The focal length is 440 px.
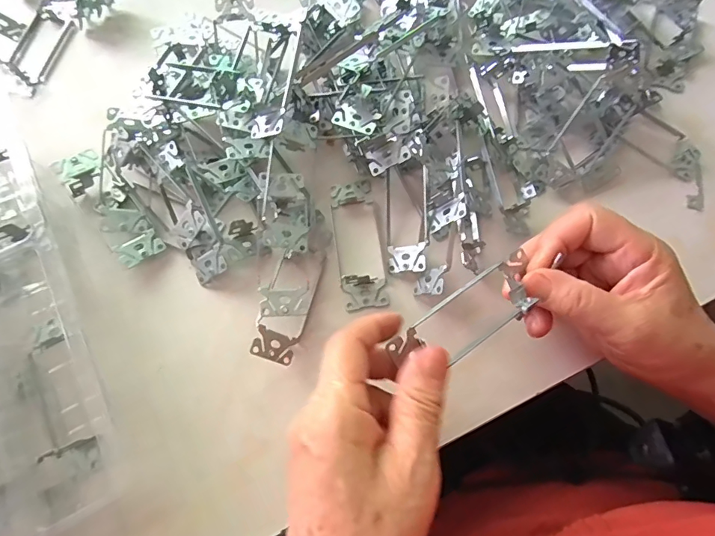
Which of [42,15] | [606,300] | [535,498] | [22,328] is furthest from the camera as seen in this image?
[42,15]

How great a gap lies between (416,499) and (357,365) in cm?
6.6

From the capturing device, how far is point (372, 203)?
354 mm

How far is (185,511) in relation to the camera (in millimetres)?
289

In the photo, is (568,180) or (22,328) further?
(568,180)

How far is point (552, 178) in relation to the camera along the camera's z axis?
34.7cm

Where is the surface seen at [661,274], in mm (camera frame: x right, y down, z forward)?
(177, 4, 256)

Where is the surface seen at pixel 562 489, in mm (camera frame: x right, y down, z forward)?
(157, 170, 336)

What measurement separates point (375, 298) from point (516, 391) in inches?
4.74

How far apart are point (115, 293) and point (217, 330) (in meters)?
0.079

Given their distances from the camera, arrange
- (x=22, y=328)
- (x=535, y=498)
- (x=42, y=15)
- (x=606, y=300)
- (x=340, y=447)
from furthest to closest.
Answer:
(x=42, y=15), (x=535, y=498), (x=22, y=328), (x=606, y=300), (x=340, y=447)

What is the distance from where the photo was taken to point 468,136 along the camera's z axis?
0.373 meters

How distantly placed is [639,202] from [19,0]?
0.595m

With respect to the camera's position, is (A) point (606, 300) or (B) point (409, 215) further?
(B) point (409, 215)

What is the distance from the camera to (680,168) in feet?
1.175

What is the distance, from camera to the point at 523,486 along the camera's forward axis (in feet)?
1.149

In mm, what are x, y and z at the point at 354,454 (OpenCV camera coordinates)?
(-1, 83, 195)

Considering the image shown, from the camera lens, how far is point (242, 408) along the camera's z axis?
0.311 meters

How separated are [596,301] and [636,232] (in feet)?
0.170

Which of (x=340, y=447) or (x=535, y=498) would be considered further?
(x=535, y=498)

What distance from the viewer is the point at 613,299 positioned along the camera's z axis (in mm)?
250

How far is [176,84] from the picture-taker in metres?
0.350

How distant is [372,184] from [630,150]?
0.208 m
